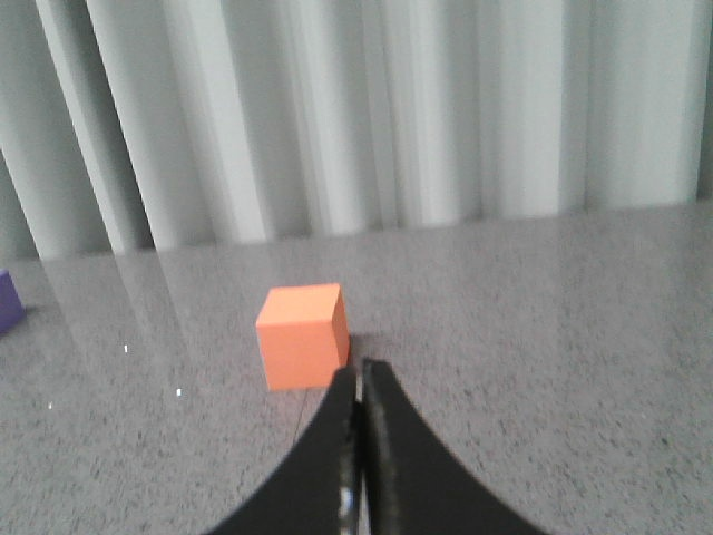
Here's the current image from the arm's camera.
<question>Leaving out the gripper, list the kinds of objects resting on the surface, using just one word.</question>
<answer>Cubes</answer>
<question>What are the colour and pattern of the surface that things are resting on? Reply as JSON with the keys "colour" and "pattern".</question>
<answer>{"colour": "grey", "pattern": "speckled"}</answer>
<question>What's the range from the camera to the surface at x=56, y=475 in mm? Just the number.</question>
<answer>384</answer>
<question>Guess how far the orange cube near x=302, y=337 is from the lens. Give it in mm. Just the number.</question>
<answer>419</answer>
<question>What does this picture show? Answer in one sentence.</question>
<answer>An orange cube sits on a speckled grey surface in front of a pale curtain-like backdrop, with part of a purple block at the left edge and dark gripper tips at the bottom.</answer>
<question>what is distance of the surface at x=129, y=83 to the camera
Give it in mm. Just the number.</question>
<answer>699</answer>
